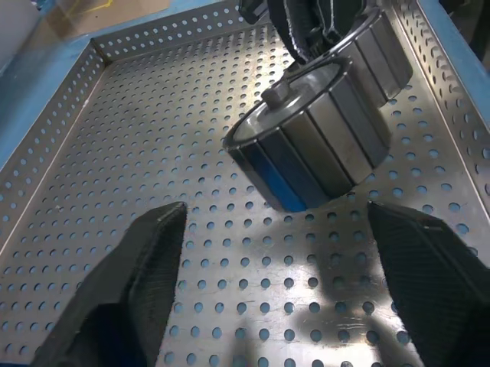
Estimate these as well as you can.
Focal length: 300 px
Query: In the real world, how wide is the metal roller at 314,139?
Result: The width across the metal roller at 314,139 works out to 3.4 cm.
